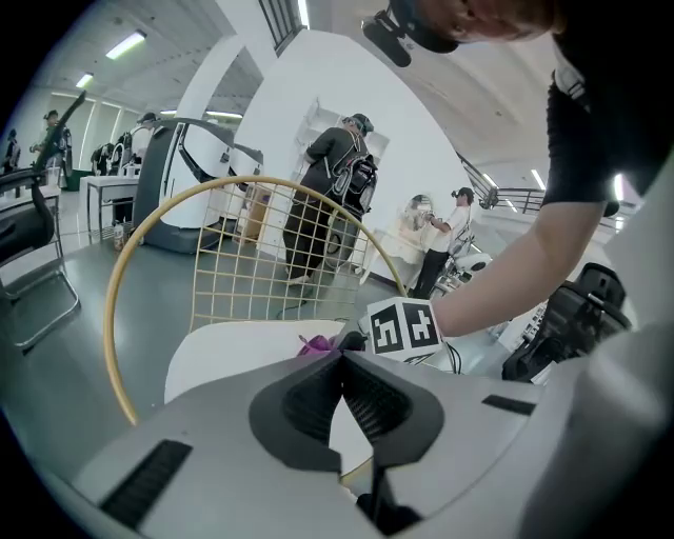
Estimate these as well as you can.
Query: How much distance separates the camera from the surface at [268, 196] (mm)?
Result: 1590 mm
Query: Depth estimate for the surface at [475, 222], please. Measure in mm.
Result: 3921 mm
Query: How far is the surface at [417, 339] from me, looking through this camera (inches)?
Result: 5.9 in
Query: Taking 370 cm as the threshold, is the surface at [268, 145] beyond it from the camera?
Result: no
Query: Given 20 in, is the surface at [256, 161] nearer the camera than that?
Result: no
